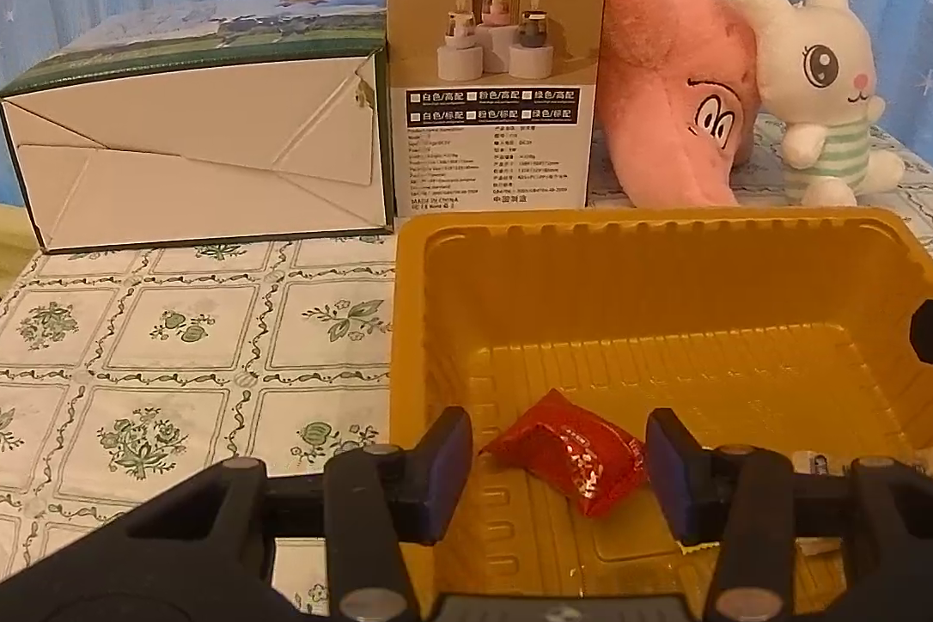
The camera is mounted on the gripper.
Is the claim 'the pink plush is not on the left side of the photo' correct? yes
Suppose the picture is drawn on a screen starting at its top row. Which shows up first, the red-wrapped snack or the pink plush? the pink plush
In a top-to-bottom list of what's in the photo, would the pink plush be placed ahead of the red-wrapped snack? yes
